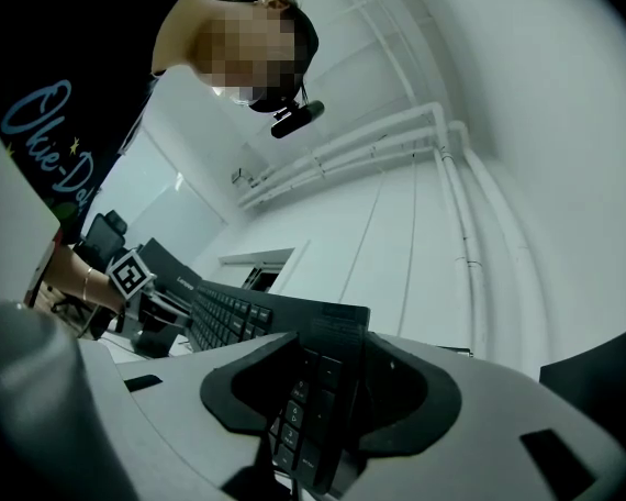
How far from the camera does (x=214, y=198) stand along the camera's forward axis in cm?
283.6

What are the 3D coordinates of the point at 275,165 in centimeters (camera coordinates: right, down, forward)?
(-67.5, -147.5, 270.3)

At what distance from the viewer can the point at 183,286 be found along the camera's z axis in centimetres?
71.6

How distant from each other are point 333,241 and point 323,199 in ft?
2.734

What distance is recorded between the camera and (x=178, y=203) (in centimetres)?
240.2

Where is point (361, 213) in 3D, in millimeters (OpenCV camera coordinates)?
(358, -274, 1175)

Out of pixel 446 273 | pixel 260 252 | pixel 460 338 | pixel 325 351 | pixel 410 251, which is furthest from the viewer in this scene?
pixel 260 252

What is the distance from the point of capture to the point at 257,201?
280.1 cm

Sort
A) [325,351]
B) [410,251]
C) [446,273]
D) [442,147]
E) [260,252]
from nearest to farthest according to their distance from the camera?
1. [325,351]
2. [446,273]
3. [410,251]
4. [442,147]
5. [260,252]

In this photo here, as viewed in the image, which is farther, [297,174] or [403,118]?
[297,174]

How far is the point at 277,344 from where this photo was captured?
0.093m

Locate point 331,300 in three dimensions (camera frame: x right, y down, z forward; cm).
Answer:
(8.8, 24.8, 79.8)

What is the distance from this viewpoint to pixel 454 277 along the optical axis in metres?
0.505

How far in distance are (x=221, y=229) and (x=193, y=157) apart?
56.40 inches

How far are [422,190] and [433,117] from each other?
0.723m

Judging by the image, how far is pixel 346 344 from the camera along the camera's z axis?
9.6 cm

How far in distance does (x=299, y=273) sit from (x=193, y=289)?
2.084 feet

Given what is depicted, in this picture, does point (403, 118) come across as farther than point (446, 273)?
Yes

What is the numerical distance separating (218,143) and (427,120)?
349.2cm

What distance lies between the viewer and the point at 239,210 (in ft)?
10.370

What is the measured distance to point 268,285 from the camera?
5.706 ft

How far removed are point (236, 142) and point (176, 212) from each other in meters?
1.860

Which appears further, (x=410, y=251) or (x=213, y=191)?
(x=213, y=191)
